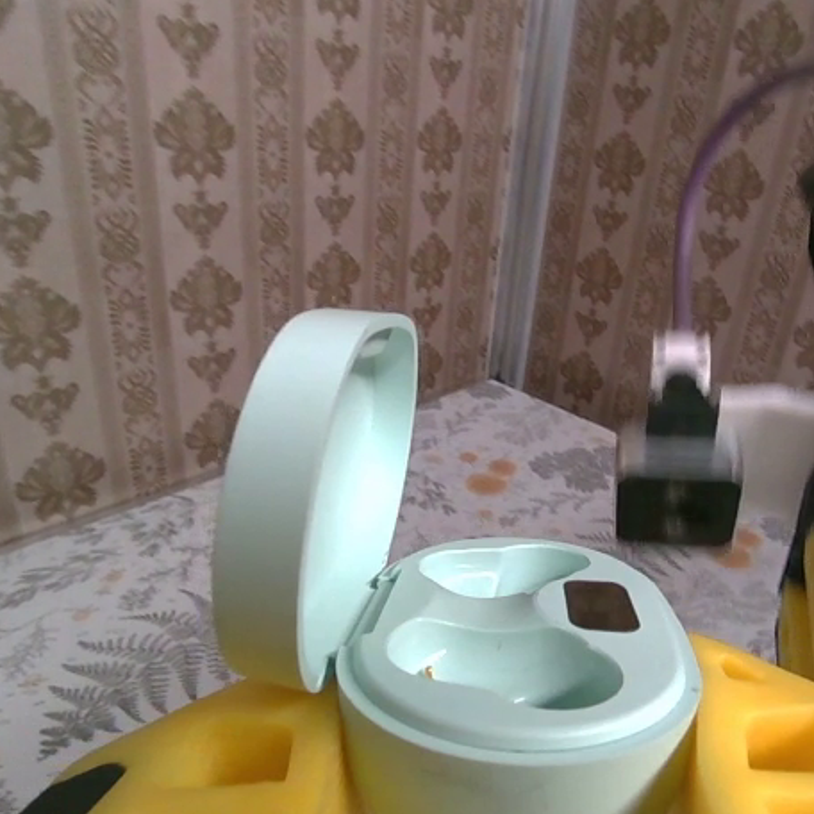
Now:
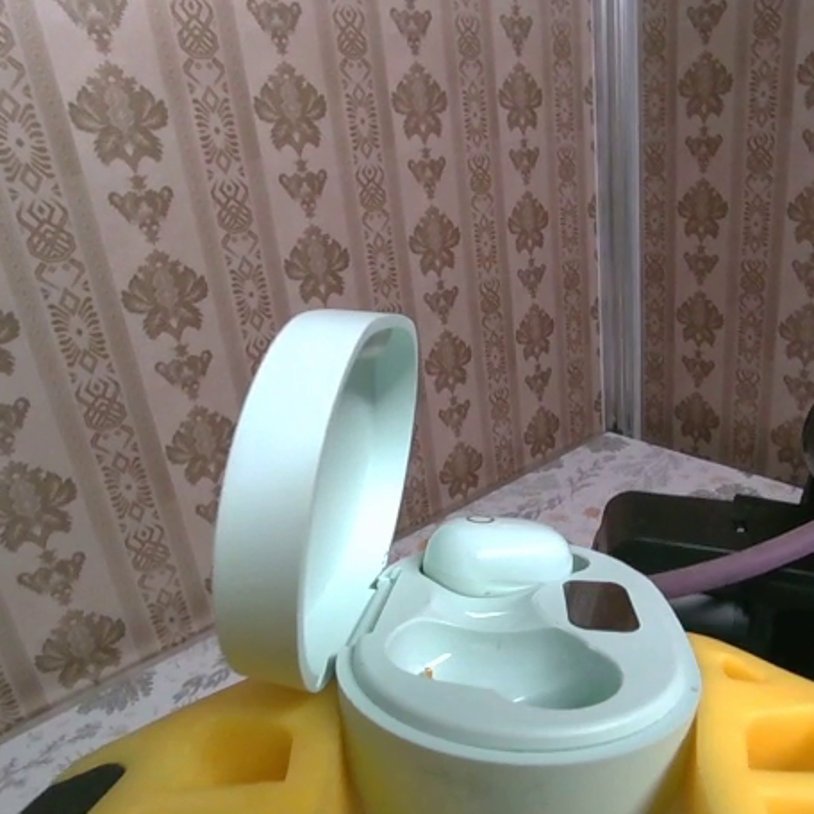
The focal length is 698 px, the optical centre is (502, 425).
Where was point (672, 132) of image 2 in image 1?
[601, 78]
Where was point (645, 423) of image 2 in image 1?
[528, 376]
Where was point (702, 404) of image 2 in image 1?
[588, 364]
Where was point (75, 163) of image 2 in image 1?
out of view
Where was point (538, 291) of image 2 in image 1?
[439, 219]
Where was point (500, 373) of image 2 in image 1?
[388, 300]
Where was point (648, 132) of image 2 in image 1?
[577, 71]
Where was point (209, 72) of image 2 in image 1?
out of view
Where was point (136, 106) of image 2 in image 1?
out of view
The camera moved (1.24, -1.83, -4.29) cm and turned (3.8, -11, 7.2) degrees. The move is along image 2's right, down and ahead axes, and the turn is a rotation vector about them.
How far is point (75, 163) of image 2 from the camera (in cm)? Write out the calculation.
In image 1: out of view, so can't triangulate
Estimated depth ≈ 50.8 cm
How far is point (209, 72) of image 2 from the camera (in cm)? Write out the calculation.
In image 1: out of view, so can't triangulate
Estimated depth ≈ 55.5 cm
